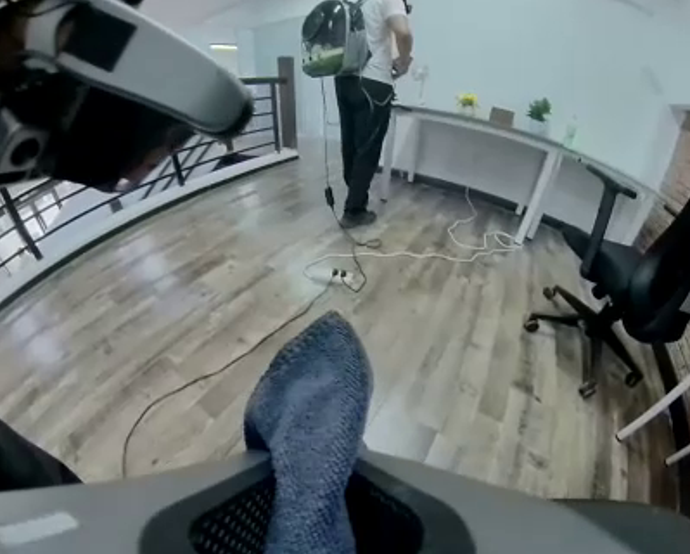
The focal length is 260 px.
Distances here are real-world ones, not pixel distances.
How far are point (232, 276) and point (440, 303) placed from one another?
1.032 metres

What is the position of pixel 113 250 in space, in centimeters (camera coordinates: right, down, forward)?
(-168.1, -26.4, 150.7)

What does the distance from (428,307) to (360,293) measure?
12.31 inches

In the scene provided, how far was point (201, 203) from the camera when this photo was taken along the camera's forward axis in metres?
2.128

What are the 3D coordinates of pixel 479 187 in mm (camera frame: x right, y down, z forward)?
(1285, -872, 2381)

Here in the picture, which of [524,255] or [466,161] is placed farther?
[466,161]

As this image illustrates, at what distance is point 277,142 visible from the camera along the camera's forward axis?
10.405 feet

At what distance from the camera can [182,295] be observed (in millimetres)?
1140

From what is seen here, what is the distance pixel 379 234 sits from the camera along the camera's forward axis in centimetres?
169.2

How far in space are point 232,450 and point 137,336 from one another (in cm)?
70.9

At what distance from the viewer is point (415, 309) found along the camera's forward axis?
1.142 metres

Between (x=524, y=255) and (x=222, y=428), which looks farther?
(x=524, y=255)

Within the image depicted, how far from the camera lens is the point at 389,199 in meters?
2.205

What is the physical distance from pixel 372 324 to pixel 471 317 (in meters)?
0.459

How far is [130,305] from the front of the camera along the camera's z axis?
3.480 feet

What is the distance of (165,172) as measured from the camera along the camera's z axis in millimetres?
2210

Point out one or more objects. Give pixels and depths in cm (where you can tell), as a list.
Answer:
- backpack [364,61]
- cloth [312,470]
- railing [54,234]
- white desk [493,130]: 151.0 cm

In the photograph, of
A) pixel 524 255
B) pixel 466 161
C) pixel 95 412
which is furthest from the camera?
pixel 466 161
